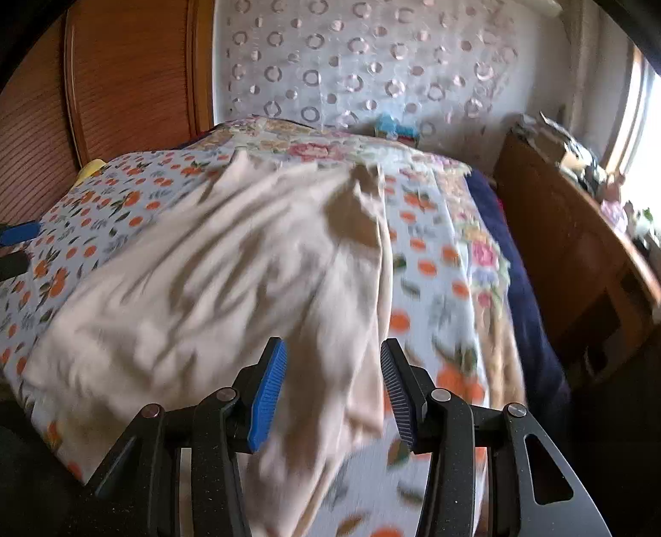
Input: Estimate the distance between the camera and pixel [328, 492]. Give it in mm. A rough figure will do.
Output: About 106 millimetres.
Input: Checking: how far is pixel [280, 139] from my camera right now? Give it in mm. A rough figure will do.
Output: The depth is 1166 millimetres.
Input: Quick one: depth of pixel [324, 370]? Give it in mm. A rough figure will do.
Output: About 141 millimetres.
Input: what's the real distance pixel [280, 139] to pixel [341, 358]
Give it in mm. A rough figure will do.
Output: About 1249 millimetres, straight-line.
Input: Pixel [191, 431] is how far from the camera? Give it in mm. A rough figure will do.
Output: About 61 millimetres from the camera.
